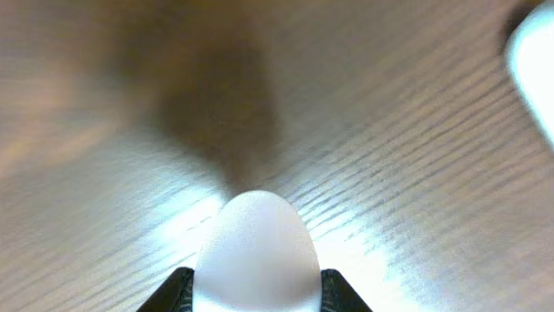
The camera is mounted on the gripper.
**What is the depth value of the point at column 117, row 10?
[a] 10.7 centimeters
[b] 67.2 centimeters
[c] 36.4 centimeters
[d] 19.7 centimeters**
[a] 10.7 centimeters

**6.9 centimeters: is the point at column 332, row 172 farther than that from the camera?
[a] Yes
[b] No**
[a] Yes

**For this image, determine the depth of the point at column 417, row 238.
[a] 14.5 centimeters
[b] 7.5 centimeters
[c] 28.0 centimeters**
[a] 14.5 centimeters

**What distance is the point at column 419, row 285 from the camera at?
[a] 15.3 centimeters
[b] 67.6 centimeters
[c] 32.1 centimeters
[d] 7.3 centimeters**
[a] 15.3 centimeters

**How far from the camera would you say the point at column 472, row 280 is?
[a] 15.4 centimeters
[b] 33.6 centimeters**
[a] 15.4 centimeters

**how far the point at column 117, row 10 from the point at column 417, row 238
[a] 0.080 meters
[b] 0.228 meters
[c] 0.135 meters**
[c] 0.135 meters

